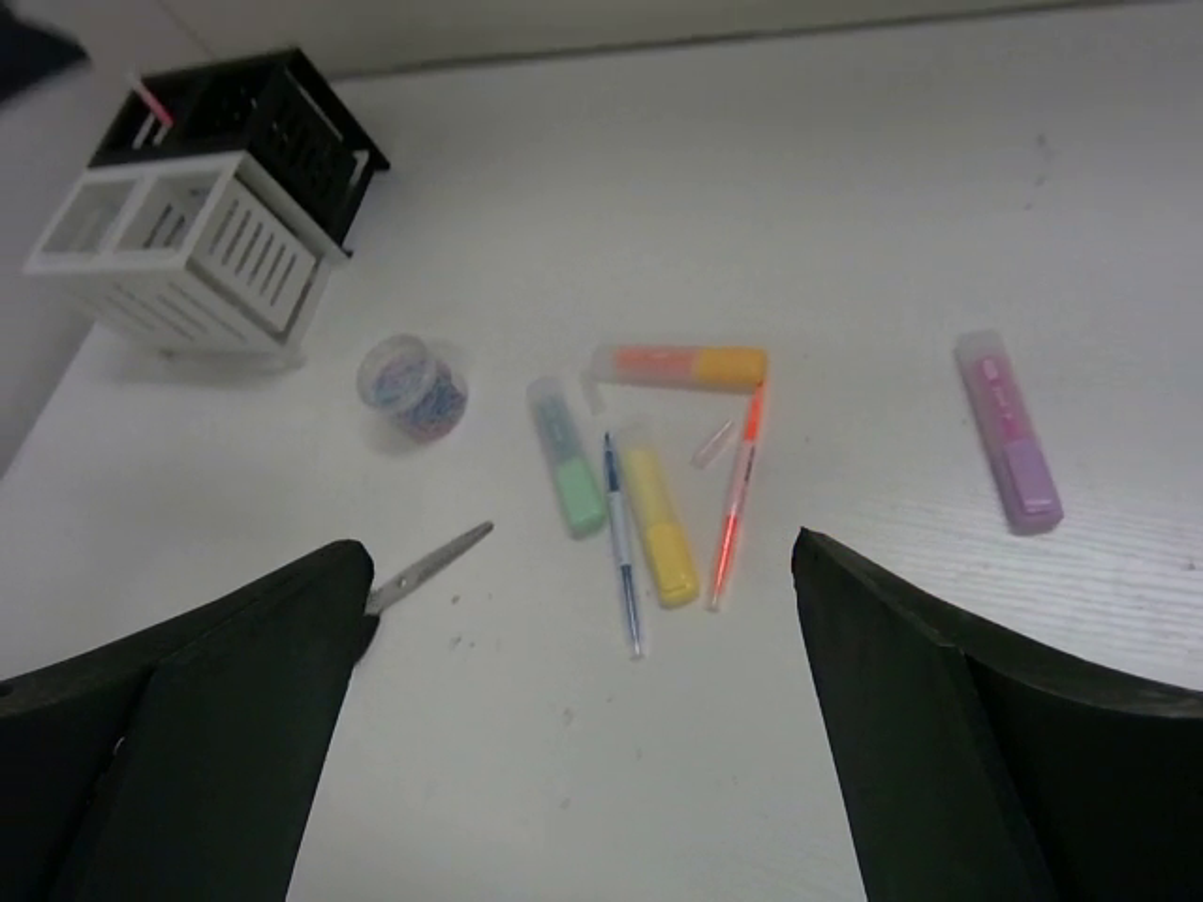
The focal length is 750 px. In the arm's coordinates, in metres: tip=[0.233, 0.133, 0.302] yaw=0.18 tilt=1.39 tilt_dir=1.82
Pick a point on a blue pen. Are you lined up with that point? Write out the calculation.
Blue pen: at (621, 534)
Going straight down, the gripper lands at: (781, 741)
Gap right in the image: about -0.079 m
Gap up in the image: about 0.122 m
Image right, in the arm's axes = (cos(yaw), sin(yaw)) = (cos(0.18), sin(0.18)) = (0.984, 0.179)
Image up, in the arm's axes = (-sin(yaw), cos(yaw)) = (-0.179, 0.984)
Move = gap right * image right + gap up * image up = -0.079 * (0.984, 0.179) + 0.122 * (-0.179, 0.984) = (-0.100, 0.106) m
Target = tip + move = (0.233, 0.133) + (-0.100, 0.106) = (0.133, 0.239) m
Length of the move = sqrt((-0.100)^2 + 0.106^2) = 0.146 m
Lined up (within 0.02 m)? 0.146 >= 0.02, so no
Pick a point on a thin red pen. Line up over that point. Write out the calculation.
Thin red pen: at (745, 459)
Going straight down, the gripper lands at: (781, 741)
Gap right in the image: about -0.001 m
Gap up in the image: about 0.159 m
Image right, in the arm's axes = (cos(yaw), sin(yaw)) = (cos(0.18), sin(0.18)) = (0.984, 0.179)
Image up, in the arm's axes = (-sin(yaw), cos(yaw)) = (-0.179, 0.984)
Move = gap right * image right + gap up * image up = -0.001 * (0.984, 0.179) + 0.159 * (-0.179, 0.984) = (-0.029, 0.156) m
Target = tip + move = (0.233, 0.133) + (-0.029, 0.156) = (0.204, 0.289) m
Length of the move = sqrt((-0.029)^2 + 0.156^2) = 0.159 m
Lined up to begin with (within 0.02 m)? 0.159 >= 0.02, so no
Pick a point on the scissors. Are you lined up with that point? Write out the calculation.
Scissors: at (423, 568)
Going straight down, the gripper lands at: (781, 741)
Gap right in the image: about -0.218 m
Gap up in the image: about 0.119 m
Image right, in the arm's axes = (cos(yaw), sin(yaw)) = (cos(0.18), sin(0.18)) = (0.984, 0.179)
Image up, in the arm's axes = (-sin(yaw), cos(yaw)) = (-0.179, 0.984)
Move = gap right * image right + gap up * image up = -0.218 * (0.984, 0.179) + 0.119 * (-0.179, 0.984) = (-0.236, 0.078) m
Target = tip + move = (0.233, 0.133) + (-0.236, 0.078) = (-0.003, 0.211) m
Length of the move = sqrt((-0.236)^2 + 0.078^2) = 0.249 m
Lined up (within 0.02 m)? 0.249 >= 0.02, so no
